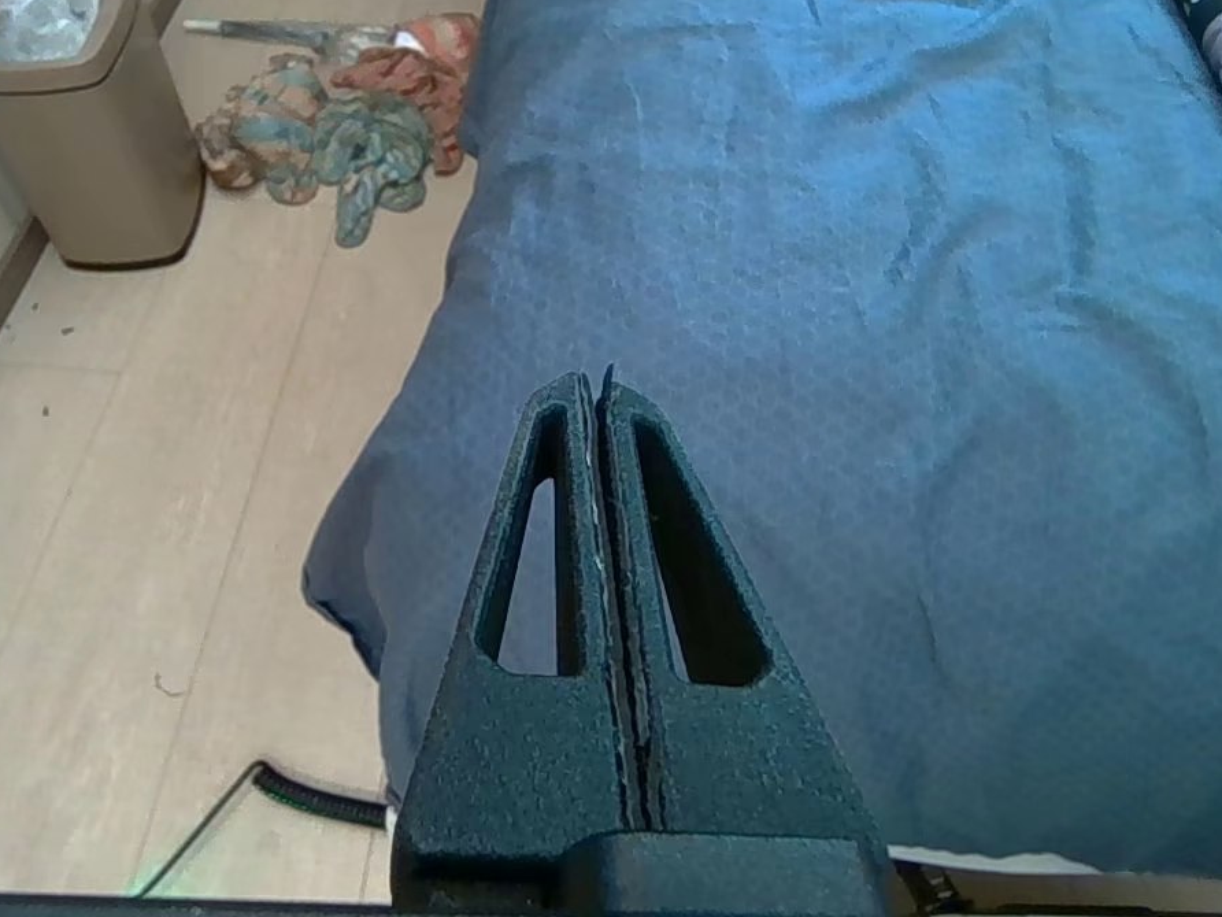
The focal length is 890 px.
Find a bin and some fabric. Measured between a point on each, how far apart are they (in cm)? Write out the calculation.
Bin: at (82, 119), depth ≈ 99.6 cm
Fabric: at (874, 199), depth ≈ 36.0 cm
Gap in the image plane ≈ 68.5 cm
Depth gap = 99.6 − 36.0 = 63.6 cm
Total distance = √(gap in the image plane² + depth gap²) = √(68.5² + 63.6²) = 93.5 cm
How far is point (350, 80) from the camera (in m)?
1.31
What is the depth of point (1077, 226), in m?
0.35
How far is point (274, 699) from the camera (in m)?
0.87
